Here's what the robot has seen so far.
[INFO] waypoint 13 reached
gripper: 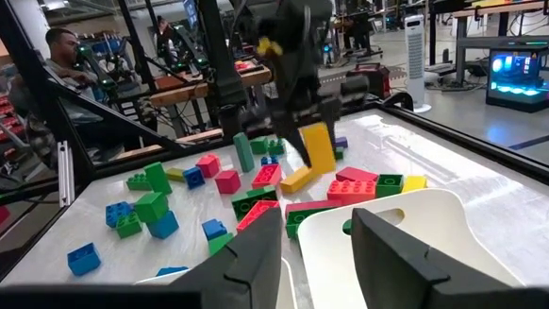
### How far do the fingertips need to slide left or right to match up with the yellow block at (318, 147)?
right by 3.0 cm

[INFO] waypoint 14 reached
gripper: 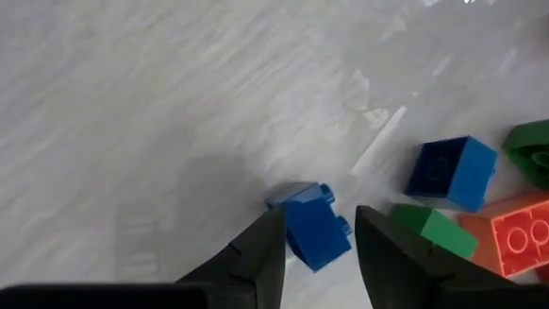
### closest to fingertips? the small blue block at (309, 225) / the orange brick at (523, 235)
the small blue block

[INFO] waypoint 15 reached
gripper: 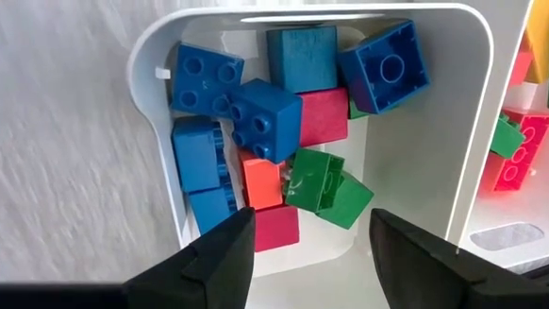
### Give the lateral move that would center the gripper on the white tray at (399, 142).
right by 5.8 cm

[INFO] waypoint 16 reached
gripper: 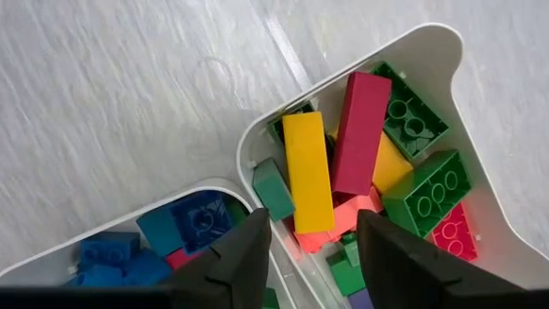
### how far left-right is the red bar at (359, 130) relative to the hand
right by 3.6 cm

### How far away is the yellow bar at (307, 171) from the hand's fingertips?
8.8 cm

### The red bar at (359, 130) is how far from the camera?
19.4 cm

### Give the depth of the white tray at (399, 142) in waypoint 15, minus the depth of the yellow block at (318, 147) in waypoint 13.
-20.6 cm

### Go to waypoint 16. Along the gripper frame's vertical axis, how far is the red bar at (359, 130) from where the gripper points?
up by 1.1 cm

